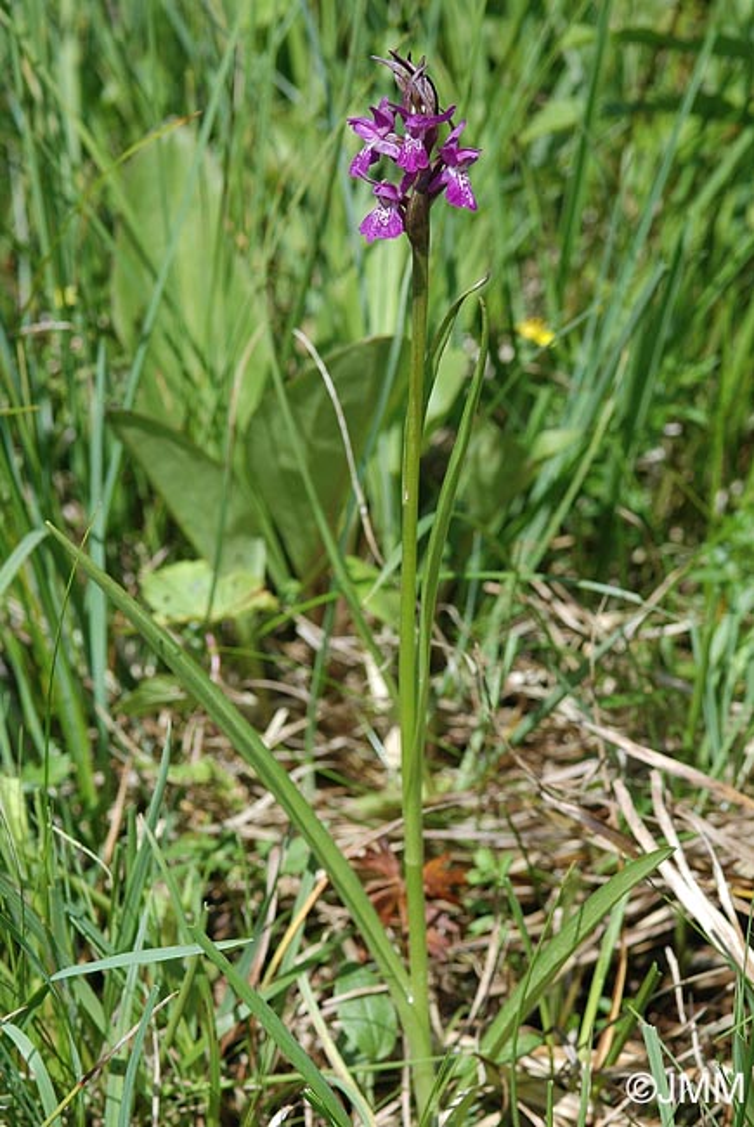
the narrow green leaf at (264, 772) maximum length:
15.4 cm
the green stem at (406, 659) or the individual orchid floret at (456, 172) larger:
the green stem
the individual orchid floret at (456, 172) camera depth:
41.0 cm
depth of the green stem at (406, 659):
44.9 cm
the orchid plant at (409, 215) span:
23.9 cm
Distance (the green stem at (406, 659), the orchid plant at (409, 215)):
11.1 cm
